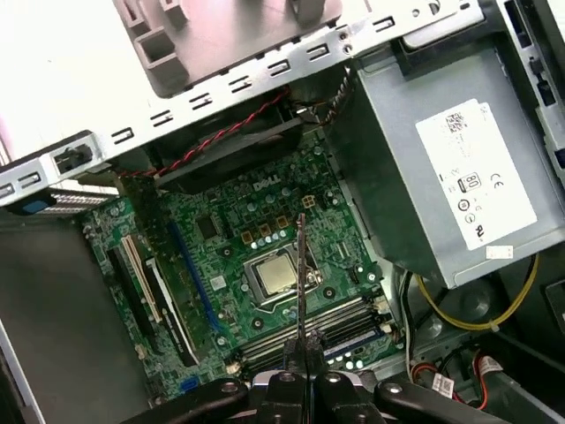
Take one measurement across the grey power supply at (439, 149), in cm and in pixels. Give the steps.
Real size ≈ 11.7 cm
Edge pixels: (410, 79), (490, 270)
Apparent size = √((490 − 410)² + (270 − 79)²) = 207 px
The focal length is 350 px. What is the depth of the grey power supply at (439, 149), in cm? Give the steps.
Distance from the camera = focal length × real size ÷ apparent size = 350 × 11.7 ÷ 207 = 19.8 cm
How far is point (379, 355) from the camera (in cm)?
34.0
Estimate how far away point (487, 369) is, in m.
0.28
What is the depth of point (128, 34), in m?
0.34
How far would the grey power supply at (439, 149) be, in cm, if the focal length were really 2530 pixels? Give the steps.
Distance from the camera = focal length × real size ÷ apparent size = 2530 × 11.7 ÷ 207 = 143.0 cm
